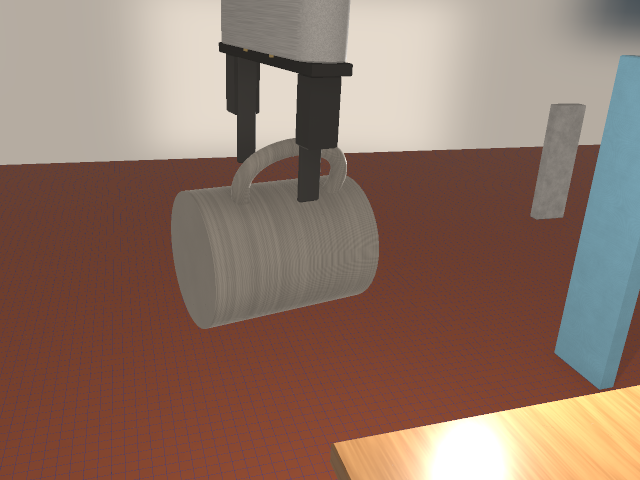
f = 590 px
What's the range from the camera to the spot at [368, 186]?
Approx. 412.3 centimetres
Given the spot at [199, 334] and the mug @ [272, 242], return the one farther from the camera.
The spot at [199, 334]
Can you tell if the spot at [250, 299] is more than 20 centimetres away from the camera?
Yes
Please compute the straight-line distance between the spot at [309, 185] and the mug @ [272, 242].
Approx. 3.8 centimetres
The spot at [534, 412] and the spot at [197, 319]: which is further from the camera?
The spot at [534, 412]
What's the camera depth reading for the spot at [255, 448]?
Approx. 166.2 centimetres
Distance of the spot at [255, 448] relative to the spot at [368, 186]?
Approx. 269.4 centimetres
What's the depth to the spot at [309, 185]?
Approx. 31.1 centimetres
